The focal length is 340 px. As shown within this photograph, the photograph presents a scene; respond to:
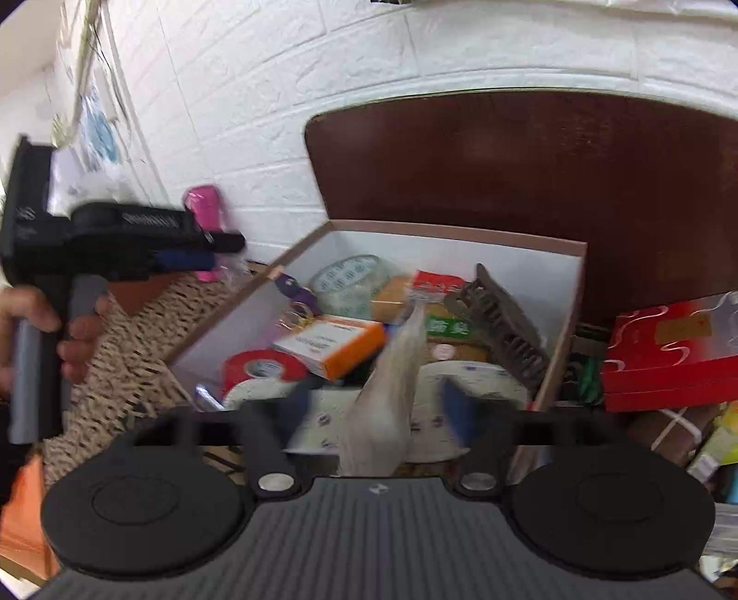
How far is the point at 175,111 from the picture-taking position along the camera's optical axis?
55.0cm

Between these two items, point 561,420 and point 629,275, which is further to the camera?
point 629,275

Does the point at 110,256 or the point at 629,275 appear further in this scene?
the point at 629,275

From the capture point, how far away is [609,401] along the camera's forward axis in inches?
8.51

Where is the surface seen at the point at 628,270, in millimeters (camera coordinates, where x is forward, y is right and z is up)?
(249, 223, 25)

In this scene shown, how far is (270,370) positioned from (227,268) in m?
0.387

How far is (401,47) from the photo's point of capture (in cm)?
27.2

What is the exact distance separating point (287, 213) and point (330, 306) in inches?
9.64

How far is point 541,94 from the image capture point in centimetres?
21.5

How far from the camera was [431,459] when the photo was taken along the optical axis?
0.196 m

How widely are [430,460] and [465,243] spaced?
0.676 feet

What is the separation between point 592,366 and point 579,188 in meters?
0.151

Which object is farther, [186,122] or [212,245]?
[186,122]

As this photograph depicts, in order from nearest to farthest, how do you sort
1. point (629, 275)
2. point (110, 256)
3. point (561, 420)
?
point (561, 420) → point (110, 256) → point (629, 275)

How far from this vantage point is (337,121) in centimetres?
35.3

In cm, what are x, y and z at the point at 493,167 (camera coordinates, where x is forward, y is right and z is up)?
(28.2, 10.2, 11.7)

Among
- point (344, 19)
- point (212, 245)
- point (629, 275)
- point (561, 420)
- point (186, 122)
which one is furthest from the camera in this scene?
point (186, 122)

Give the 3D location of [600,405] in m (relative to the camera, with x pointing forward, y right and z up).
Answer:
(0.238, 0.186, -0.090)

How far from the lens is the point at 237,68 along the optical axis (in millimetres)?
395

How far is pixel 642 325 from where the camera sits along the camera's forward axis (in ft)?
0.771

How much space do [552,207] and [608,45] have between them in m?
0.157

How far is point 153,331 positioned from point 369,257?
1.534 ft

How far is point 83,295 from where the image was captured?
0.154m
